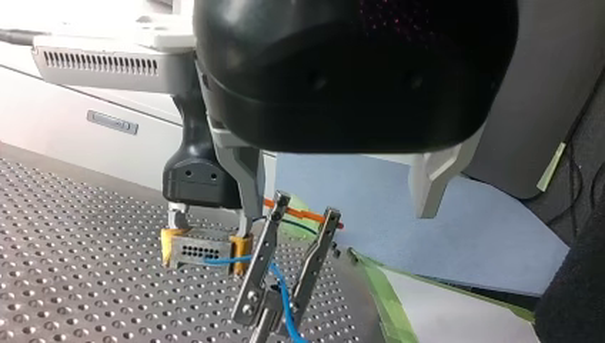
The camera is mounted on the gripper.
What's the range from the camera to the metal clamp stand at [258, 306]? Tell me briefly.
0.198 m or so.
